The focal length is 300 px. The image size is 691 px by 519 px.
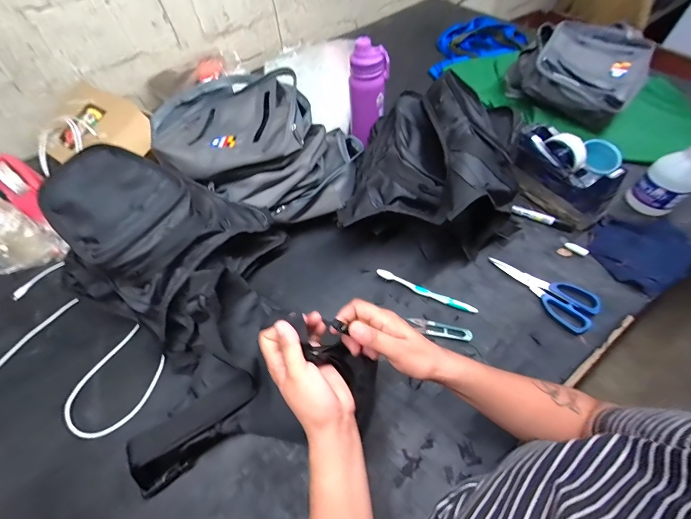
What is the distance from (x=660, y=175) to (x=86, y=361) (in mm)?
1082

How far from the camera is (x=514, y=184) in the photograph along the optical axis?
47.8 centimetres

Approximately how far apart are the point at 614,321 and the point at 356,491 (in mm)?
492

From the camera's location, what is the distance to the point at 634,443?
0.222 m

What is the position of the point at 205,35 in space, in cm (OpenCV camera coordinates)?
(-43.1, -68.9, 92.4)

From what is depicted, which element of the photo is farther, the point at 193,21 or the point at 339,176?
the point at 193,21

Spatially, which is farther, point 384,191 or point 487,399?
point 384,191

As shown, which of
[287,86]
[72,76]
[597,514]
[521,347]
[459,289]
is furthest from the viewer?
[72,76]

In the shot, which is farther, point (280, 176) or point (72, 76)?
point (72, 76)

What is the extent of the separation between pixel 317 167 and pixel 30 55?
0.804 m

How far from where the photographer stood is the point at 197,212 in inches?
17.33

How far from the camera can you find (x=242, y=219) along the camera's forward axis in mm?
492

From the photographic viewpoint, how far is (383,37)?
1377 mm

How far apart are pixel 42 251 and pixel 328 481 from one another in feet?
2.487

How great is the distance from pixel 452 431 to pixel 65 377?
0.625m

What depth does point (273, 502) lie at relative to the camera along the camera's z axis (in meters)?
0.391

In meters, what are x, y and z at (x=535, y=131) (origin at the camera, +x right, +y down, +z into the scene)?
(0.381, -0.257, 0.601)

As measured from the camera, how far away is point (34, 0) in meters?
0.699

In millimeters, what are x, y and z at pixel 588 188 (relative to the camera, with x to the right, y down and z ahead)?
(437, -128, 540)

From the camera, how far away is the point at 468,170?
442 mm

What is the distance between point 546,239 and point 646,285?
0.536 ft

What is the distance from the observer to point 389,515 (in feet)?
1.243

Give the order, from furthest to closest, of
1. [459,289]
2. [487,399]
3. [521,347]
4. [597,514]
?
[459,289] → [521,347] → [487,399] → [597,514]
